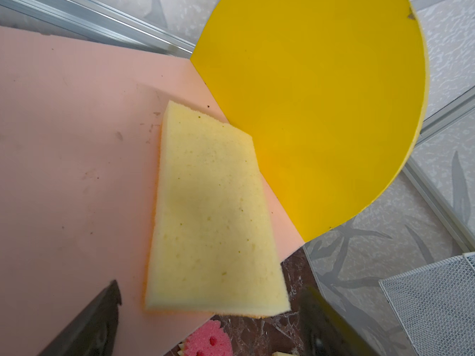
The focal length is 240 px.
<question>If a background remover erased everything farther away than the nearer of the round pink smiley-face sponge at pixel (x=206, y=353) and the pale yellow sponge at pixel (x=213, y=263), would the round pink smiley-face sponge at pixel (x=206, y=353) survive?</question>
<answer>no</answer>
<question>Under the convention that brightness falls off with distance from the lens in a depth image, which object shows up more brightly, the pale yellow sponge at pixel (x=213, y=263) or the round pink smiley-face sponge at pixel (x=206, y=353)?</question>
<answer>the pale yellow sponge</answer>
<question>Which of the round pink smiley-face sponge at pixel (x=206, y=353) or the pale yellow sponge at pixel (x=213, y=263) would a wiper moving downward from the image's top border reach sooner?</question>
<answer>the pale yellow sponge</answer>
